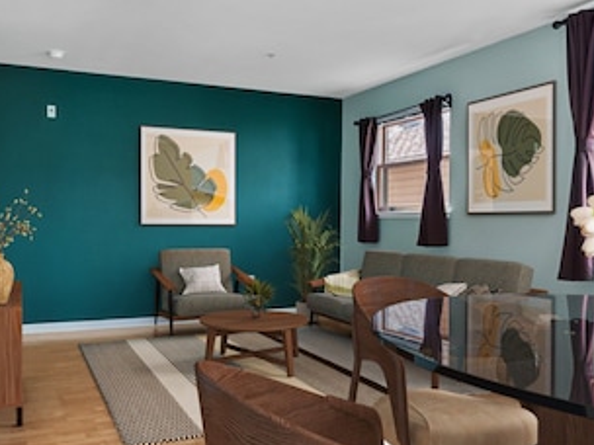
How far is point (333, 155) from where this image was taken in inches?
270

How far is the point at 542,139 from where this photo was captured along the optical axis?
420 cm

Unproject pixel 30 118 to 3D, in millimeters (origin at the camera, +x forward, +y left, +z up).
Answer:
(5376, 2572, 1004)

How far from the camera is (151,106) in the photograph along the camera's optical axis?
19.2 ft

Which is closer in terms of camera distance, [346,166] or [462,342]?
[462,342]

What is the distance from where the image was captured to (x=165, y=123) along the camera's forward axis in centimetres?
592

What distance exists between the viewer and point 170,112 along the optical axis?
5950mm

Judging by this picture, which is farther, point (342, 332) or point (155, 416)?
point (342, 332)

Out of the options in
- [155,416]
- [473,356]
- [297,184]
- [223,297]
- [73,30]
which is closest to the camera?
[473,356]

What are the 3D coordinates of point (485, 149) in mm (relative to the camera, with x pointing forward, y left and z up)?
(4712, -1518, 594)

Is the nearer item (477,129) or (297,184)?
(477,129)

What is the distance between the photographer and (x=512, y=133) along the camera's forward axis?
14.6 feet

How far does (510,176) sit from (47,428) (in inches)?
143

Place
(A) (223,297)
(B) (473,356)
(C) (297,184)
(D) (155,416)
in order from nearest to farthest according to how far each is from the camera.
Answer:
(B) (473,356) → (D) (155,416) → (A) (223,297) → (C) (297,184)

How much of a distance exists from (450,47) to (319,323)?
9.33 feet

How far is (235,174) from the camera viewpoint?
6.25 metres

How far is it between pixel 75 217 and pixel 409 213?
331cm

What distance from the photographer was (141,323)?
5781 millimetres

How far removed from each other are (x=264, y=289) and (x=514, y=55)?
2618 millimetres

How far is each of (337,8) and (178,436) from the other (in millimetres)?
2901

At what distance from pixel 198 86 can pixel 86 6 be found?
7.37 feet

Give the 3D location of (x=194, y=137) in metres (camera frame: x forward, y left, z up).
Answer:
(6.03, 1.10, 0.90)

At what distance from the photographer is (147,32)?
174 inches
